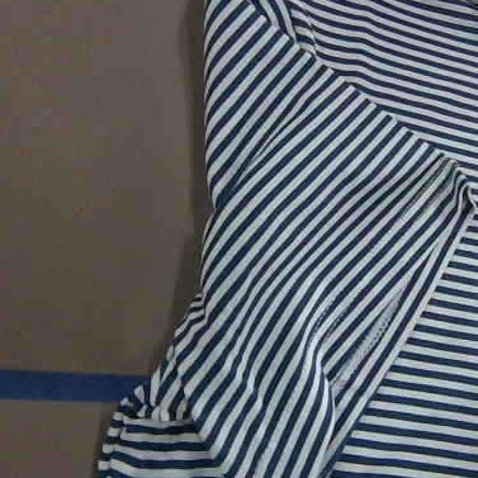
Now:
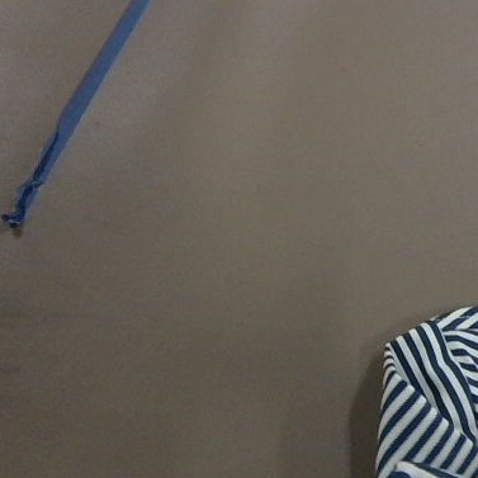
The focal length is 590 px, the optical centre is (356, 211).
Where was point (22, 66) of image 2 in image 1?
out of view
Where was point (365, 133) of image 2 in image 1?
out of view
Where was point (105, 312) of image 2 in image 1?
out of view
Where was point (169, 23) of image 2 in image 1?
out of view
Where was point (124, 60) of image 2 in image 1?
out of view
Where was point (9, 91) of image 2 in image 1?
out of view
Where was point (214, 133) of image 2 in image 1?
out of view
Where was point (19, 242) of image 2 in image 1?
out of view
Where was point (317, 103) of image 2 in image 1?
out of view
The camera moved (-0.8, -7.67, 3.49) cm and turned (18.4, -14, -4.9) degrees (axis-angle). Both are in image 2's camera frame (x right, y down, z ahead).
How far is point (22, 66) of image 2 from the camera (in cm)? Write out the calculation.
Same point in image 1: out of view, so can't triangulate
Estimated depth: about 30.0 cm
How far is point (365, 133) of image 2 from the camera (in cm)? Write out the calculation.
Same point in image 1: out of view, so can't triangulate
Estimated depth: about 30.9 cm
